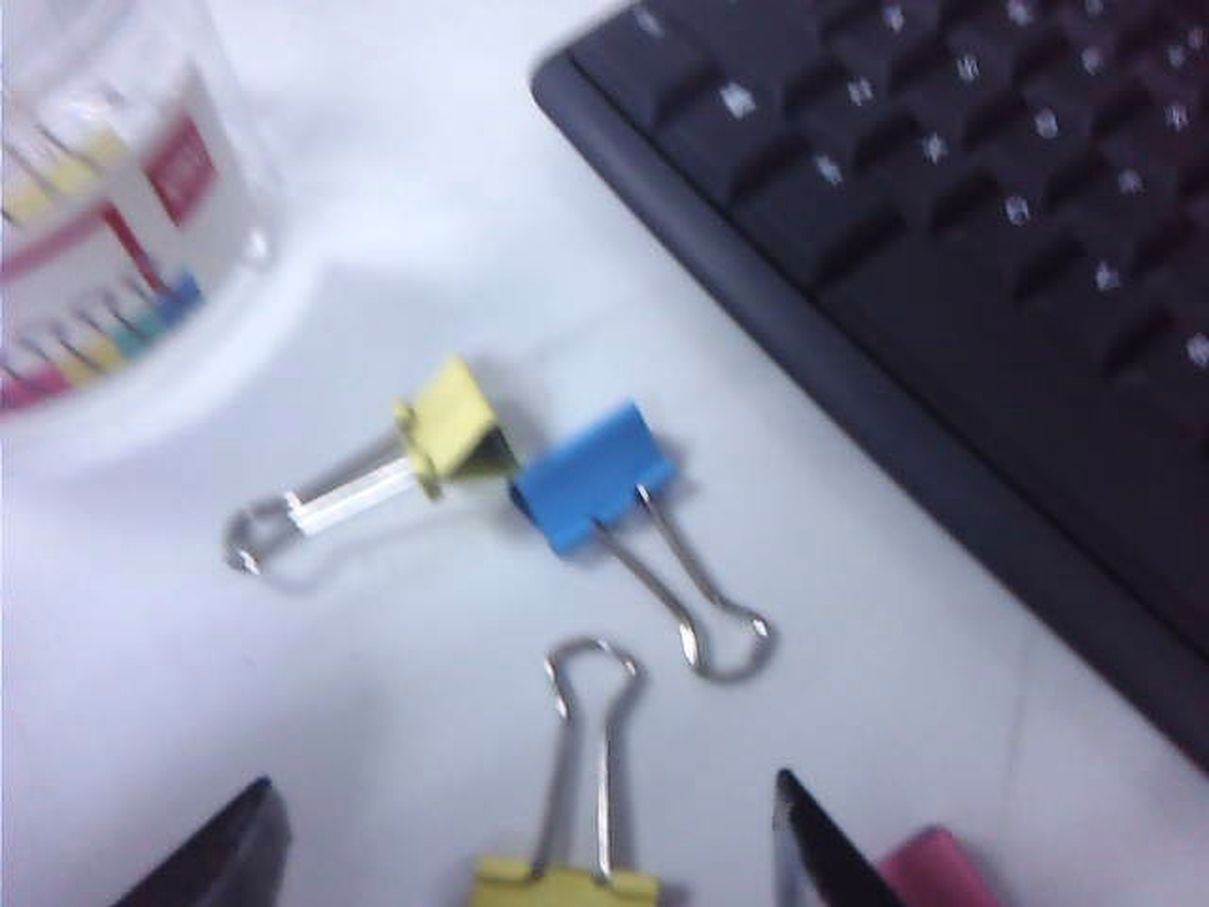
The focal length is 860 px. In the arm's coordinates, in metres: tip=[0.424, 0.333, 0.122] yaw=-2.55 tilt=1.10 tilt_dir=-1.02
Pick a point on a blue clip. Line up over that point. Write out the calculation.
Blue clip: at (595, 475)
Going straight down, the gripper lands at: (537, 829)
Gap right in the picture ≈ 0.007 m
Gap up in the picture ≈ 0.053 m
Picture right, in the arm's axes = (cos(yaw), sin(yaw)) = (cos(-2.55), sin(-2.55)) = (-0.830, -0.558)
Picture up, in the arm's axes = (-sin(yaw), cos(yaw)) = (0.558, -0.830)
Move = gap right × picture right + gap up × picture up = 0.007 × (-0.830, -0.558) + 0.053 × (0.558, -0.830) = (0.024, -0.048) m
New position = tip + move = (0.424, 0.333) + (0.024, -0.048) = (0.448, 0.285) m
Length of the move = √(0.024² + (-0.048)²) = 0.054 m
Lined up before the move (within 0.02 m)? 0.054 ≥ 0.02, so no
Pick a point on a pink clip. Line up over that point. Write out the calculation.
Pink clip: at (939, 868)
Going straight down, the gripper lands at: (537, 829)
Gap right in the picture ≈ 0.054 m
Gap up in the picture ≈ -0.005 m
Picture right, in the arm's axes = (cos(yaw), sin(yaw)) = (cos(-2.55), sin(-2.55)) = (-0.830, -0.558)
Picture up, in the arm's axes = (-sin(yaw), cos(yaw)) = (0.558, -0.830)
Move = gap right × picture right + gap up × picture up = 0.054 × (-0.830, -0.558) + (-0.005) × (0.558, -0.830) = (-0.048, -0.026) m
New position = tip + move = (0.424, 0.333) + (-0.048, -0.026) = (0.376, 0.307) m
Length of the move = √((-0.048)² + (-0.026)²) = 0.055 m
Lined up before the move (within 0.02 m)? 0.055 ≥ 0.02, so no
